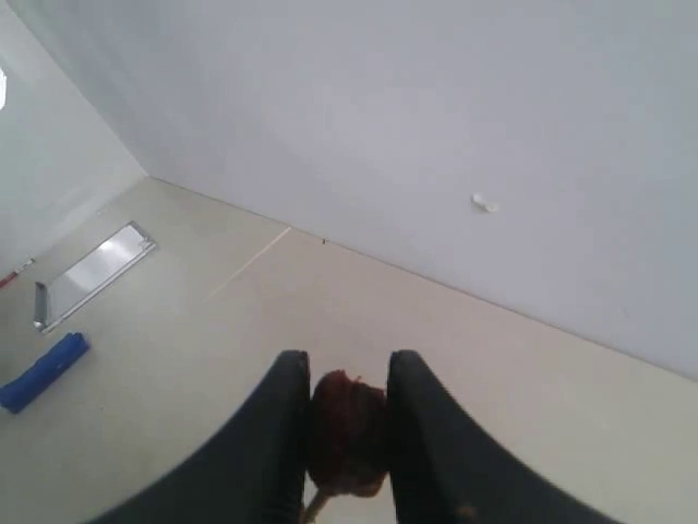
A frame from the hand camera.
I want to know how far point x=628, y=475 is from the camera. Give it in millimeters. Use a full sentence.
The range from the camera to point x=628, y=475 is 326mm.

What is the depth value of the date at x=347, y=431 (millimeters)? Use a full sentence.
The scene depth at the date at x=347, y=431 is 107mm.

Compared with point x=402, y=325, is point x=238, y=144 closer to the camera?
No

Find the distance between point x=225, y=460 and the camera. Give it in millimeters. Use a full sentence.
Along the camera's viewing axis, point x=225, y=460 is 75mm out.

